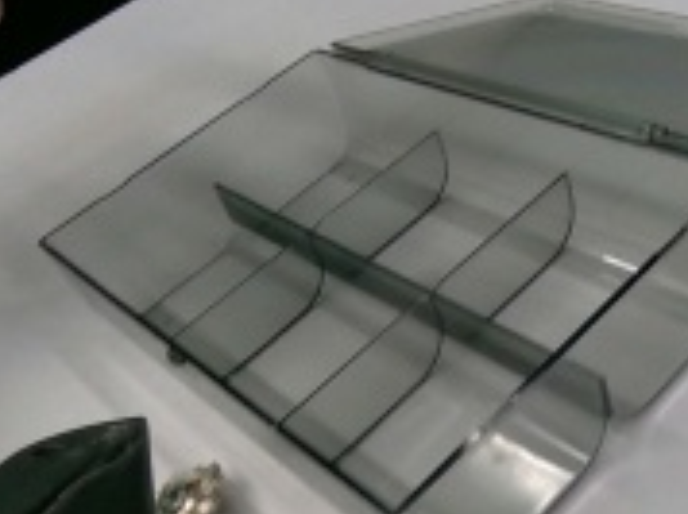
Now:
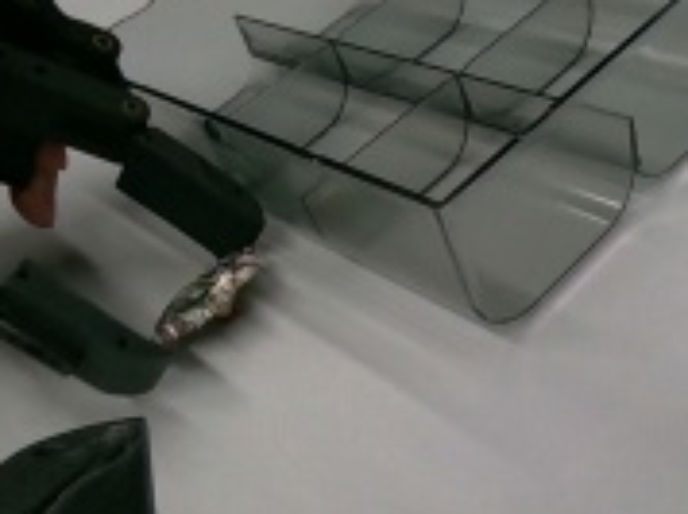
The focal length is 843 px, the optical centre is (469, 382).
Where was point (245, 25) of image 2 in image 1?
[224, 195]
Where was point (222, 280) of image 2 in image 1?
[184, 508]
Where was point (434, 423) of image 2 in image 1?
out of view
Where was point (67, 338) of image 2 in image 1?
out of view
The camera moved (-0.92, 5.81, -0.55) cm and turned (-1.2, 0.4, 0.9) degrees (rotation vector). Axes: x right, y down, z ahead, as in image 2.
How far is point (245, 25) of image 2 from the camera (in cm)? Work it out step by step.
Same point in image 1: (224, 195)
Lens distortion: small
Without the rotation = (224, 195) rotated by (1.2, -0.4, -0.9) degrees = (213, 180)
Shift in y = 180 - 25 = 155 px
Pixels from centre = 180 - 382 = -202 px
Depth = (focal length * move down - pixels from centre * move ahead) / shift = (843 * 5.81 - (-202) * (-0.55)) / 155 = (4897.83 - 111.1) / 155 = 4786.73 / 155 = 30.9 cm
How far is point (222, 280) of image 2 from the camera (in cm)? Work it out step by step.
Same point in image 1: (184, 508)
Lens distortion: small
Without the rotation = (184, 508) rotated by (1.2, -0.4, -0.9) degrees = (180, 495)
Shift in y = 495 - 280 = 215 px
Pixels from centre = 495 - 382 = 113 px
Depth = (focal length * move down - pixels from centre * move ahead) / shift = (843 * 5.81 - 113 * (-0.55)) / 215 = (4897.83 - (-62.15)) / 215 = 4959.98 / 215 = 23.1 cm
